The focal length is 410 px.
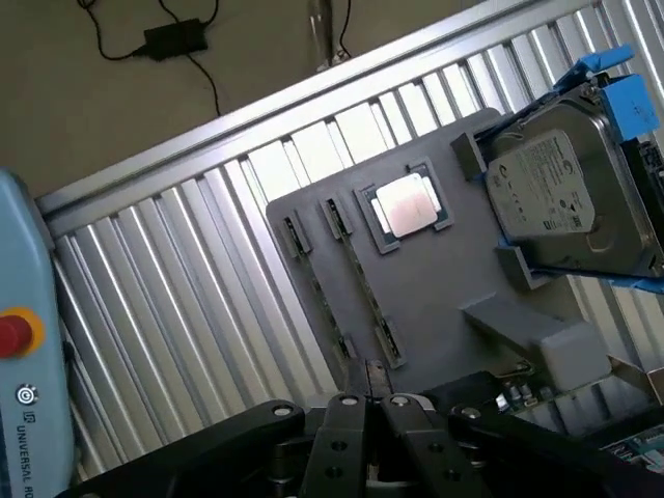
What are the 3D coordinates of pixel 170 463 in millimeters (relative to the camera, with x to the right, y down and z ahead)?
(-32, 42, 81)

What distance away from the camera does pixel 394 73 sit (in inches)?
13.33

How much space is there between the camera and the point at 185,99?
1183mm

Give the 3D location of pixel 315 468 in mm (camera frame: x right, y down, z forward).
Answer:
(-3, 41, 77)

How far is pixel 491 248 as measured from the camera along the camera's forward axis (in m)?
0.334

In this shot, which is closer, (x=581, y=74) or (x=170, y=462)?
(x=170, y=462)

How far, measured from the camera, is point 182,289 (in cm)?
34.7

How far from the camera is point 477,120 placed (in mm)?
332

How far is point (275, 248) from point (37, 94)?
1.273m

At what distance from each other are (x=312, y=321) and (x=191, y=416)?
134mm

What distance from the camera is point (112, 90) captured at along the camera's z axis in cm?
118.8

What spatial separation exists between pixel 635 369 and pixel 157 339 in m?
0.342

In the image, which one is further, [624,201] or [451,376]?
[451,376]

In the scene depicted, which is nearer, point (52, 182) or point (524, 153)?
point (524, 153)

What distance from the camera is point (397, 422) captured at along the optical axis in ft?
0.320

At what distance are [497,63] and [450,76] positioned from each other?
0.133 feet

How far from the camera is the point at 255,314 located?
0.349 m
